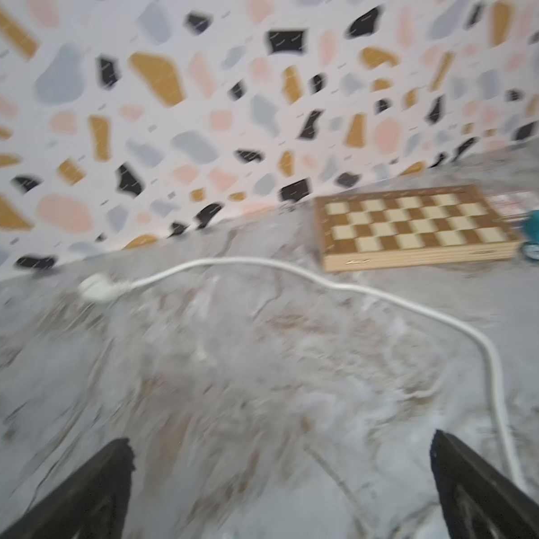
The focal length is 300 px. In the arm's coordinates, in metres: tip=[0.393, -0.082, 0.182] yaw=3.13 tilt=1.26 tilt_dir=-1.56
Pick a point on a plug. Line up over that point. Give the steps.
Plug: pixel (98, 287)
Where the gripper would land: (296, 536)
Error right in the picture ≈ -0.236 m
Error up in the picture ≈ 0.225 m
Picture right, in the arm's axes = (cos(yaw), sin(yaw)) = (cos(3.13), sin(3.13)) = (-1.000, 0.012)
Picture up, in the arm's axes = (-sin(yaw), cos(yaw)) = (-0.012, -1.000)
Move = error right × picture right + error up × picture up = -0.236 × (-1.000, 0.012) + 0.225 × (-0.012, -1.000) = (0.233, -0.228) m
Goal = tip + move = (0.393, -0.082) + (0.233, -0.228) = (0.626, -0.310) m
Distance to move = √(0.233² + (-0.228)²) = 0.326 m
Lined up before moving (within 0.02 m)? 0.326 ≥ 0.02, so no
